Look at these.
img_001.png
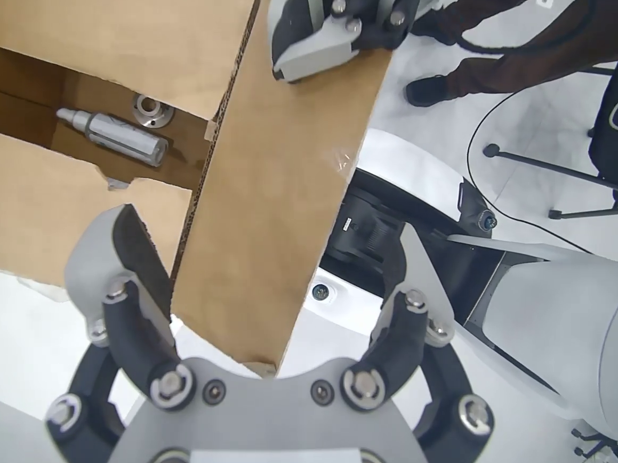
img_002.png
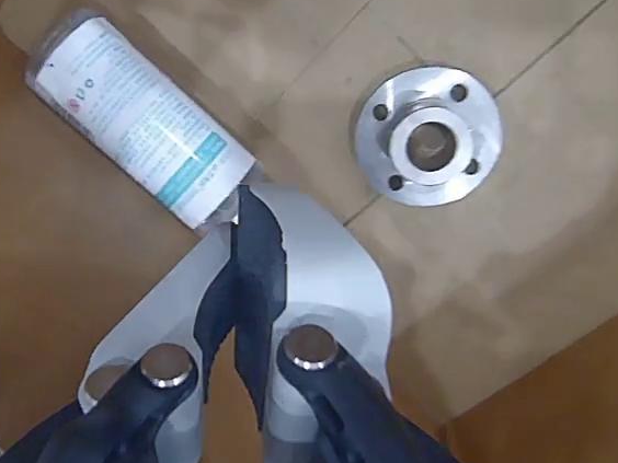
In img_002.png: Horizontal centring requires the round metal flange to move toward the left.
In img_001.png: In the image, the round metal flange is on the left.
